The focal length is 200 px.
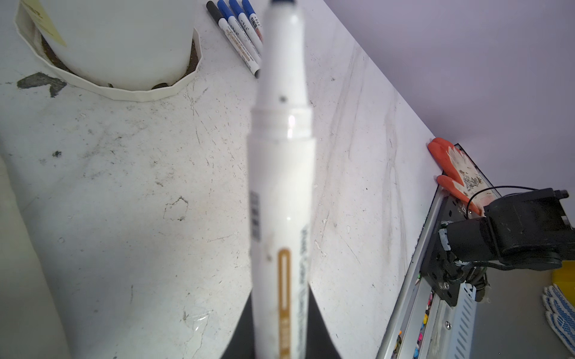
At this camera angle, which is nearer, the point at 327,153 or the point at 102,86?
the point at 102,86

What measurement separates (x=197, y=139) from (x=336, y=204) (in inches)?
7.90

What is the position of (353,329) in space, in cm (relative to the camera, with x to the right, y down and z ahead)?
(8.3, 16.6, 23.5)

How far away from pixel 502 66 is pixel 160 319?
700 millimetres

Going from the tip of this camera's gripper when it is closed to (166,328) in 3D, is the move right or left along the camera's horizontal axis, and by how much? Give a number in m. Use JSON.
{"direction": "left", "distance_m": 0.095}

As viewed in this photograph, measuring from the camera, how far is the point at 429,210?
0.390m

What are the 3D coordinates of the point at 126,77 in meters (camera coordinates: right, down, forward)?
(-0.149, -0.089, 0.194)

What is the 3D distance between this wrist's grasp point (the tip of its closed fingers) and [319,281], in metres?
0.165

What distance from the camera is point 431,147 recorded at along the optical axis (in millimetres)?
462

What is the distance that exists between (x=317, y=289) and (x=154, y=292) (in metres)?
0.165

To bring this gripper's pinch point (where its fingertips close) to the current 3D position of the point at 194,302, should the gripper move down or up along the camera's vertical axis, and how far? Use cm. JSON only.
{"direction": "down", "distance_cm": 5.5}

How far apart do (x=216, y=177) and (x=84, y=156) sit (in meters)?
0.118

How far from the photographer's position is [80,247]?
16.3 cm

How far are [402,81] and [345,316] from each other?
554 mm

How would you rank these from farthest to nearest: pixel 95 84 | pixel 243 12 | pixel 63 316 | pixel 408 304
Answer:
pixel 243 12 → pixel 408 304 → pixel 95 84 → pixel 63 316

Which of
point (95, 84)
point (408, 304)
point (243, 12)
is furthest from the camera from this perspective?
point (243, 12)

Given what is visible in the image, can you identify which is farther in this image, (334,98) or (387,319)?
(334,98)

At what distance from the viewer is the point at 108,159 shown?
0.634ft

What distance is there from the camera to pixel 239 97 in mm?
287

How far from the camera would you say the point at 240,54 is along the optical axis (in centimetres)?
31.1

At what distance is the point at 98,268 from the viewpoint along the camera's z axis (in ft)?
0.536

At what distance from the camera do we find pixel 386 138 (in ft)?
1.344

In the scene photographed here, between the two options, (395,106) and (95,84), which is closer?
(95,84)

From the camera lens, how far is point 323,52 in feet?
1.399

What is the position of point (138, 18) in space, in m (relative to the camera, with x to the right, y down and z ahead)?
(-0.109, -0.112, 0.153)

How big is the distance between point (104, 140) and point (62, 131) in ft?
0.105

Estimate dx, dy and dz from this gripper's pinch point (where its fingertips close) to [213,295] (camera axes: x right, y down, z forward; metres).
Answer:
(-0.064, 0.053, 0.095)
